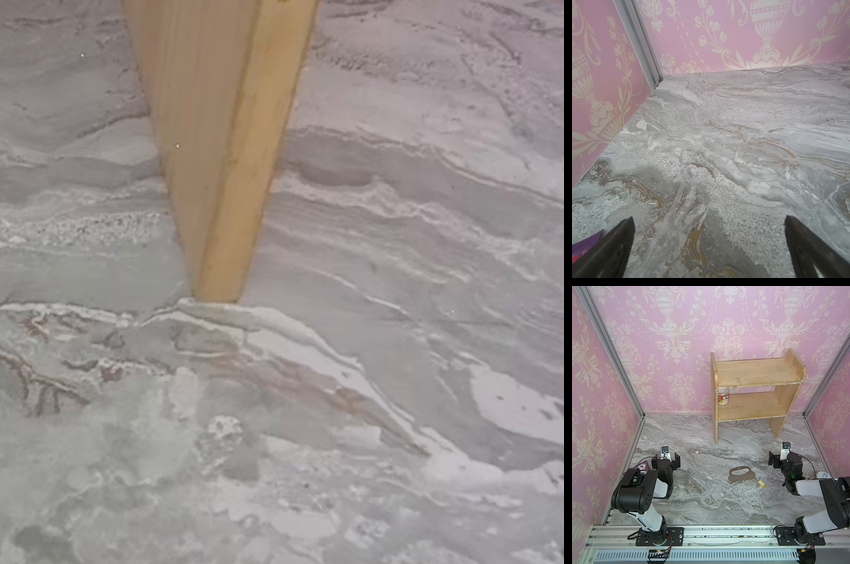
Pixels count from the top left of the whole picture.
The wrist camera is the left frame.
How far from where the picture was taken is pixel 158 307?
24.8 cm

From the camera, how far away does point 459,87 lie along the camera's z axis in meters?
0.375

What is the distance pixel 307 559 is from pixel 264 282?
0.091m

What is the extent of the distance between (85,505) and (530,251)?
0.185 metres

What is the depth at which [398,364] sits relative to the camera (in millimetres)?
257

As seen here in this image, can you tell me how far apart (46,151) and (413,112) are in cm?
15.5

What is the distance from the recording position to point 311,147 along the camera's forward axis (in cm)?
32.3

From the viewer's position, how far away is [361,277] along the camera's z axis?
279 millimetres

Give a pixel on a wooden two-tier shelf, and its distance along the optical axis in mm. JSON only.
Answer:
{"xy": [242, 3], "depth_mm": 199}

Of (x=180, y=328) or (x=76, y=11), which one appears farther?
(x=76, y=11)

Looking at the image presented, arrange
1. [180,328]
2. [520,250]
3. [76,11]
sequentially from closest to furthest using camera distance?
1. [180,328]
2. [520,250]
3. [76,11]

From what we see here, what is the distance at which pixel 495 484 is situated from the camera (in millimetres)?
236

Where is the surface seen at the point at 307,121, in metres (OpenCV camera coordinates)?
(0.007, -0.060, 0.334)

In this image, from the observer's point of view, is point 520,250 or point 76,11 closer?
point 520,250

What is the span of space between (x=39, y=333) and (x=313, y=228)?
0.350 feet

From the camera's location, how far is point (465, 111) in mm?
363

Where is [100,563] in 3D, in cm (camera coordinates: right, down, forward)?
(-4.5, 6.5, 18.8)

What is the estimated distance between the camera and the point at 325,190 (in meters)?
0.305
